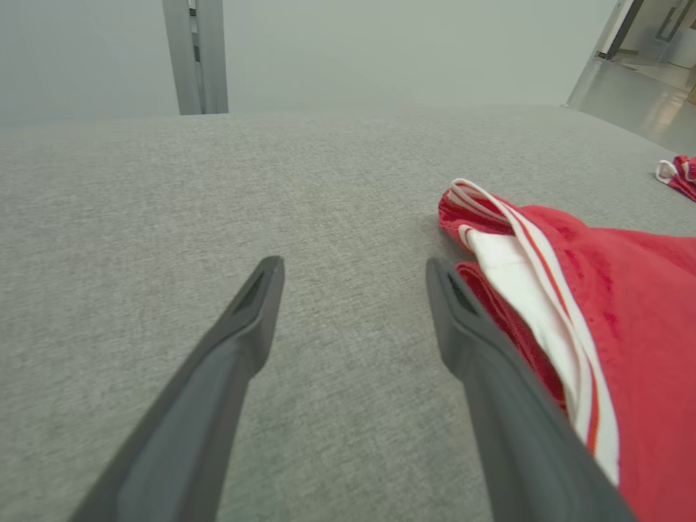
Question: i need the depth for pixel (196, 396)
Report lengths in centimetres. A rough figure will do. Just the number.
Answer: 6

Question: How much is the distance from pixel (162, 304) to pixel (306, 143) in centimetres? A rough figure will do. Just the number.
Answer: 16

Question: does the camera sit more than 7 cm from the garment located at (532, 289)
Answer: Yes

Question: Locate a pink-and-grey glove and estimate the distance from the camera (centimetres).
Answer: Not in the image

